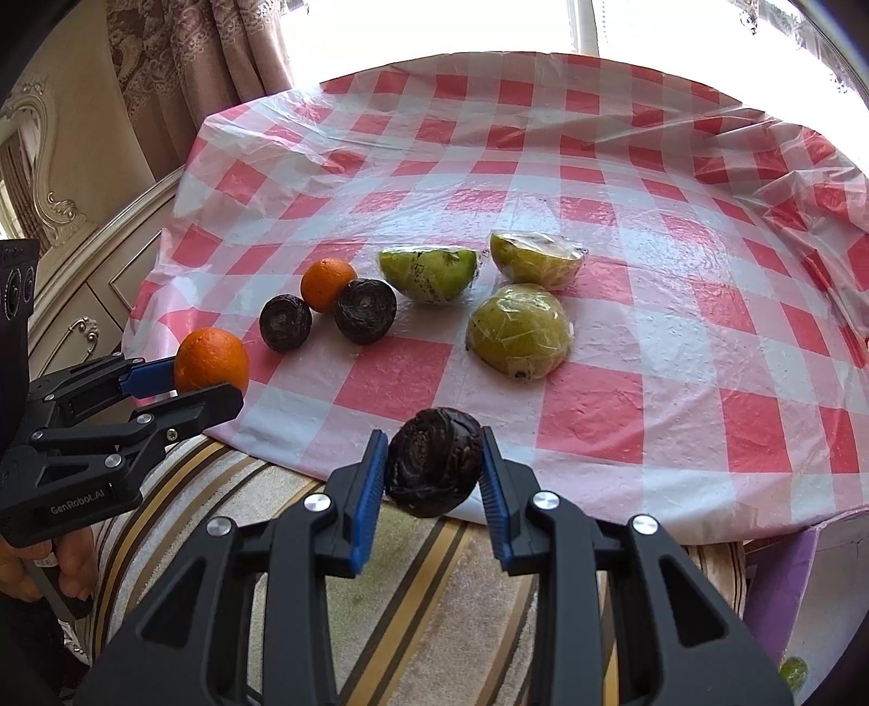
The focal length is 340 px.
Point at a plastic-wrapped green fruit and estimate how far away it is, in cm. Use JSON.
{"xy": [520, 329], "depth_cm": 16.8}
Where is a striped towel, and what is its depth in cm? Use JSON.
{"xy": [435, 626], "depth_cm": 9.1}
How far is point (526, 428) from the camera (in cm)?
15.9
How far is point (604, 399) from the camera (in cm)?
16.0
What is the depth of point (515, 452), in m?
0.152
